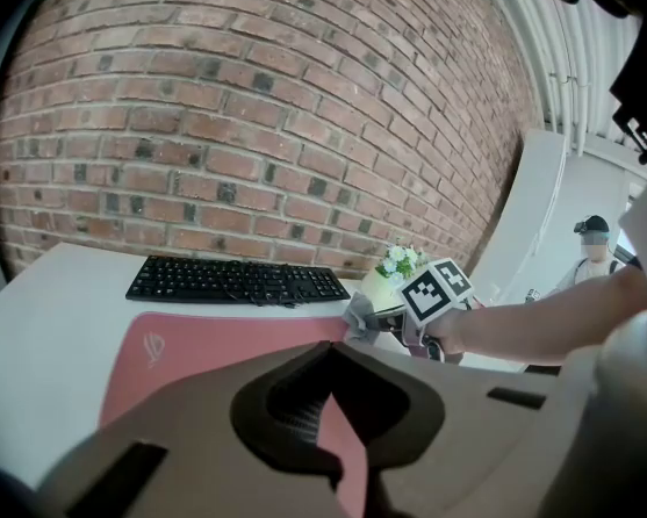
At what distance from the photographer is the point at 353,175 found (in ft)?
1.365

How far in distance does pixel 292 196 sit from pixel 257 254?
0.165 metres

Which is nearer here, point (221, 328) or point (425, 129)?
point (221, 328)

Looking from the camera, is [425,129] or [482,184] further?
[482,184]

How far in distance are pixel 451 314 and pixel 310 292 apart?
26.5cm

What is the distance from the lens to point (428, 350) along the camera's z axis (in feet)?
0.712

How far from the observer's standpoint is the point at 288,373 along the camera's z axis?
0.230ft

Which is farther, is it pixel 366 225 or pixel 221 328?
pixel 366 225

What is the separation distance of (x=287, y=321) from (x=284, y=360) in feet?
0.773

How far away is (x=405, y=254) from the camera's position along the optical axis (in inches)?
15.01

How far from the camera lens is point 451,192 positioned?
1.931 feet

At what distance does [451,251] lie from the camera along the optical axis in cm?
80.5

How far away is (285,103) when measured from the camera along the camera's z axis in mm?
280

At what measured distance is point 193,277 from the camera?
0.933ft

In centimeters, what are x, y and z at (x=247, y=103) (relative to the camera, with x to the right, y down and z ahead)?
(-14.8, -29.8, 25.7)

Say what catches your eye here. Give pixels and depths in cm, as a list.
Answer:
- cloth [361,311]: 34.3 cm

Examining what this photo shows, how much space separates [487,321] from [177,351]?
40.2 cm

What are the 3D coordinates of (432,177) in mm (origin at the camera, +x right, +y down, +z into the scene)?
(378, -286, 514)
